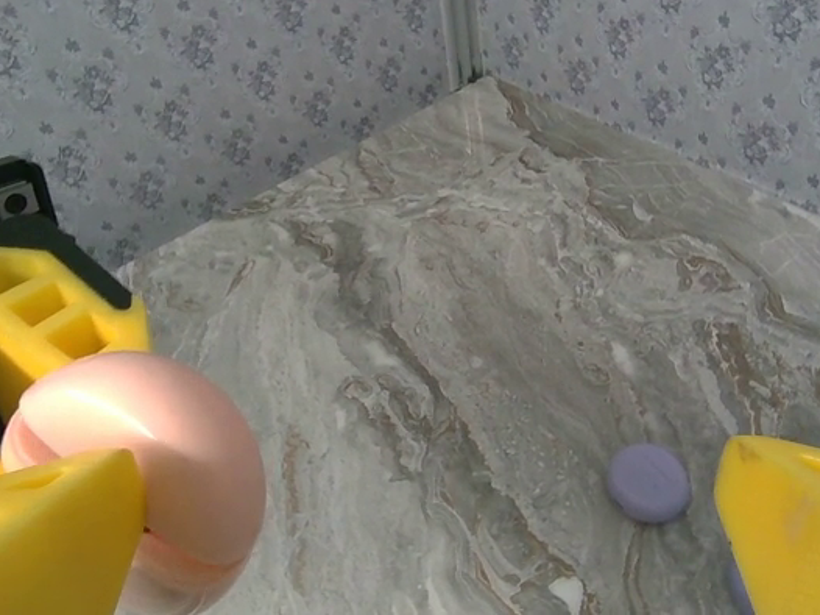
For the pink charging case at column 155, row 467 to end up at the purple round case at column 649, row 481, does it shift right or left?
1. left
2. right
2

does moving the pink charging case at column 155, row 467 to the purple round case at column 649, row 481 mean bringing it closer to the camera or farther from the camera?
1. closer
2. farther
2

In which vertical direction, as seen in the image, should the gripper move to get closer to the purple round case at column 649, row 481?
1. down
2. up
1

